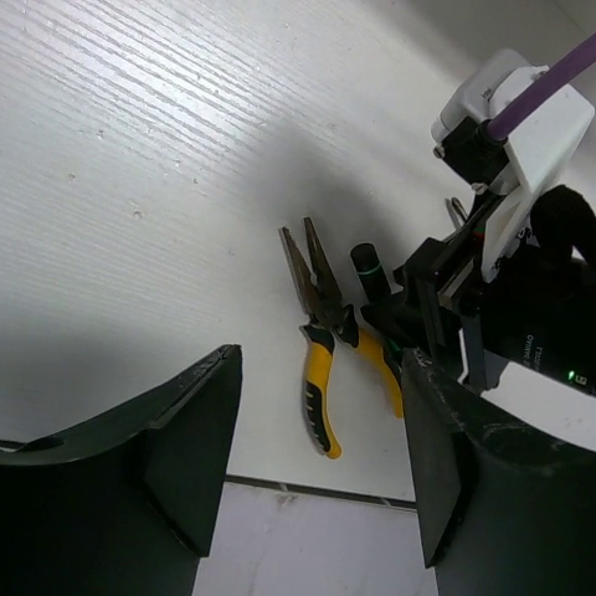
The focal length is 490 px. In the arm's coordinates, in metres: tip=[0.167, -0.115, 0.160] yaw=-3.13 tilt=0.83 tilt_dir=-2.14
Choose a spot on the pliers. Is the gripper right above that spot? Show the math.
Pliers: at (318, 373)
Going straight down, the gripper lands at: (194, 283)
Error right in the picture ≈ 0.071 m
Error up in the picture ≈ -0.063 m
Picture right, in the arm's axes = (cos(yaw), sin(yaw)) = (cos(-3.13), sin(-3.13)) = (-1.000, -0.012)
Picture up, in the arm's axes = (-sin(yaw), cos(yaw)) = (0.012, -1.000)
Move = error right * picture right + error up * picture up = 0.071 * (-1.000, -0.012) + (-0.063) * (0.012, -1.000) = (-0.072, 0.062) m
Target = tip + move = (0.167, -0.115) + (-0.072, 0.062) = (0.095, -0.053) m
Length of the move = sqrt((-0.072)^2 + 0.062^2) = 0.095 m
Lined up (within 0.02 m)? 0.095 >= 0.02, so no
